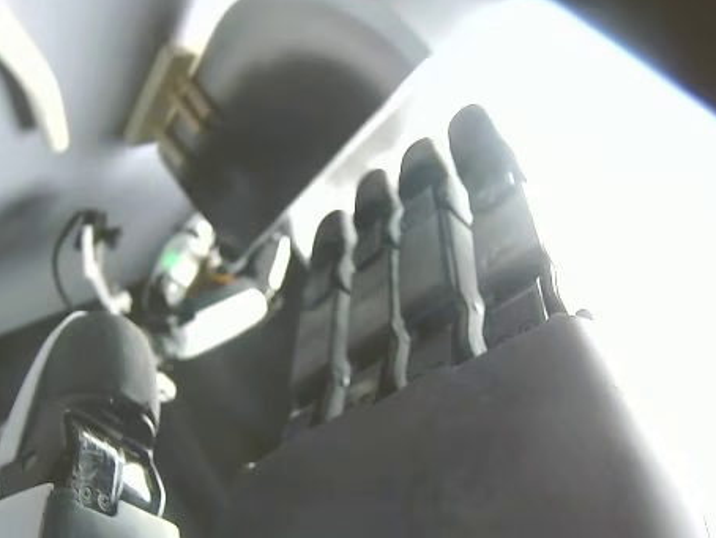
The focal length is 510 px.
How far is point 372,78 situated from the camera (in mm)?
294

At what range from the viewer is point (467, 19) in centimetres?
45.6

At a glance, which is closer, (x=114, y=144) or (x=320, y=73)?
(x=320, y=73)

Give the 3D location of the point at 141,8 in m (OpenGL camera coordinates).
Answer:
(-0.128, 0.154, -0.304)

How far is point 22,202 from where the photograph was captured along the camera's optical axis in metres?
0.425

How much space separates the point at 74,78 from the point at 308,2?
0.158 metres

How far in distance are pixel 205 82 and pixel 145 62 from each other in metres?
0.045

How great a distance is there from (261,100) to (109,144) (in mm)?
172

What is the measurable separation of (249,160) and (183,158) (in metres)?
0.075

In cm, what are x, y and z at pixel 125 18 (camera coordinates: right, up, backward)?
(-13.8, 14.8, -30.4)

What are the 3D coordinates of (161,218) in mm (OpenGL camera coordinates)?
(-251, 64, -646)

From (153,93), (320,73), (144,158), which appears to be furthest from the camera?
(144,158)

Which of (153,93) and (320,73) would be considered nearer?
(320,73)

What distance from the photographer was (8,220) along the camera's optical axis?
438mm

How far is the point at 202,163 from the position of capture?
0.388 meters

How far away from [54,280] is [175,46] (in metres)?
0.401

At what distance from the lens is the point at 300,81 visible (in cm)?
31.1

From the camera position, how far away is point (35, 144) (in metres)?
0.364

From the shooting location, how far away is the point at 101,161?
440 millimetres

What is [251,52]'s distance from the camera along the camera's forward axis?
319 millimetres

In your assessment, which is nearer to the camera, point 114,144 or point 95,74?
point 95,74

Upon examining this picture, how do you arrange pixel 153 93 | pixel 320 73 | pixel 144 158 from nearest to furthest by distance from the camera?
pixel 320 73, pixel 153 93, pixel 144 158

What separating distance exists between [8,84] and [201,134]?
121 millimetres
